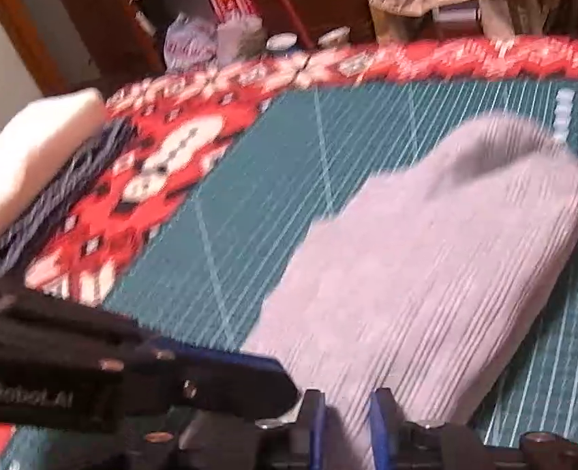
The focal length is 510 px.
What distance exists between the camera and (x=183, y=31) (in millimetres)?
2163

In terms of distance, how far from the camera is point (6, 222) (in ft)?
1.35

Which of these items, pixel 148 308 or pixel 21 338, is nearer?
pixel 21 338

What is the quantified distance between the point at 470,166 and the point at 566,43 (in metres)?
0.25

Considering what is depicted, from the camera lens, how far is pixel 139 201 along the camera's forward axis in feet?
1.37

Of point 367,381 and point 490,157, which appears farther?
point 490,157

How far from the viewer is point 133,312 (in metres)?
0.31

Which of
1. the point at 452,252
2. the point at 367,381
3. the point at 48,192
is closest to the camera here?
the point at 367,381

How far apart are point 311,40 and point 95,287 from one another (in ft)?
5.57

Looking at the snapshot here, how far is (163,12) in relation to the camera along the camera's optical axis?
2218 millimetres

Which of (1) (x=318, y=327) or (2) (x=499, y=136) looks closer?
(1) (x=318, y=327)

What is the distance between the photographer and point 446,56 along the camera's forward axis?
42.8 centimetres

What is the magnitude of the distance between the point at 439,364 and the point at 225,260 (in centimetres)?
17.7

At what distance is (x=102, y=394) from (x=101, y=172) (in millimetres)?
404

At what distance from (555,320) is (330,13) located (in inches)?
71.15

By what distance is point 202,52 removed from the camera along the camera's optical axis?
2.14 meters

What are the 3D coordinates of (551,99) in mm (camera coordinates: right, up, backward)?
(185, 102, -320)

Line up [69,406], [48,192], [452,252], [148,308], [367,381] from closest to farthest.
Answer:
1. [69,406]
2. [367,381]
3. [452,252]
4. [148,308]
5. [48,192]

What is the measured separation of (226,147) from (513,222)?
28.9cm

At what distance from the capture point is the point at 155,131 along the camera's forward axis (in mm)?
525

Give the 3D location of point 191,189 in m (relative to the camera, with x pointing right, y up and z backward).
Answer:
(-0.077, 0.036, -0.396)

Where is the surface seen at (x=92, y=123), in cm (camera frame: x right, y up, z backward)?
(-20.6, 11.8, -49.3)

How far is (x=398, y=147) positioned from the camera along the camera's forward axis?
338 mm
